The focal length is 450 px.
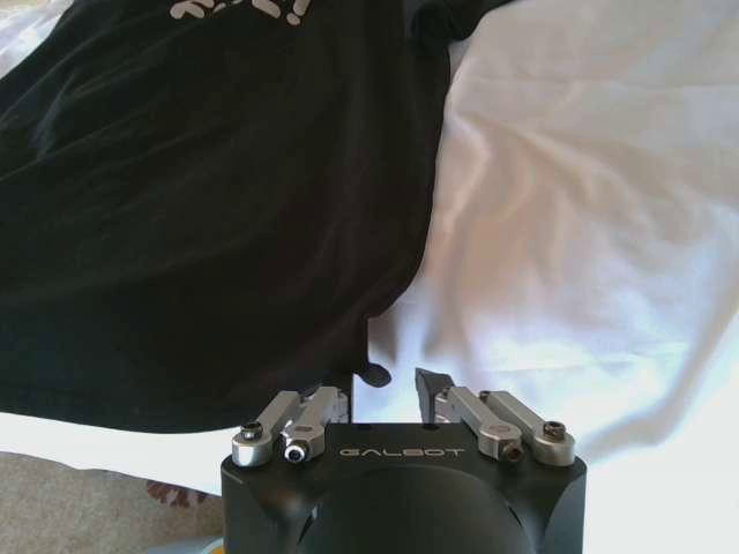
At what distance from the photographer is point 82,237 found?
323 mm

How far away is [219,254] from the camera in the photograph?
29.6 cm

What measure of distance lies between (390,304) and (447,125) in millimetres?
157

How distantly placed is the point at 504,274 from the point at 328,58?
0.28 m

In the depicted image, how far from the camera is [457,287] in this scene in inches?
10.47

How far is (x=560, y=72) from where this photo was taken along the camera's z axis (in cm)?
35.3

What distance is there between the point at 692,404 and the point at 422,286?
5.85 inches

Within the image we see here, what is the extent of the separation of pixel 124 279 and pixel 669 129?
0.38 meters

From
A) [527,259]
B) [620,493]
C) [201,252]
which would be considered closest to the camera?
[620,493]

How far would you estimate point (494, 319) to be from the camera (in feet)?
0.83

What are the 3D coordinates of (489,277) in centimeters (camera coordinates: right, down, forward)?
(7.3, -0.1, 26.4)

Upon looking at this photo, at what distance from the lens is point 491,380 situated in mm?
243

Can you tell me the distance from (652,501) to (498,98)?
0.28 m

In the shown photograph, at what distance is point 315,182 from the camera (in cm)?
32.9

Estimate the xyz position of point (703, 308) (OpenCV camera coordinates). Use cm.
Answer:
(17.9, 1.5, 23.6)

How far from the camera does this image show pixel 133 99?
1.350 feet

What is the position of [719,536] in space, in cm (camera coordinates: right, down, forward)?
(16.7, 12.0, 21.1)

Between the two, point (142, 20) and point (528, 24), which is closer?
point (528, 24)

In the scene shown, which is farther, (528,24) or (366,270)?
(528,24)

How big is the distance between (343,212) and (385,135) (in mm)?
80

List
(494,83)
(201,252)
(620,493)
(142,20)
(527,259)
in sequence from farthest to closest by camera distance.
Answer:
(142,20) > (494,83) > (201,252) > (527,259) > (620,493)

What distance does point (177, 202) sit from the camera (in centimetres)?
33.0
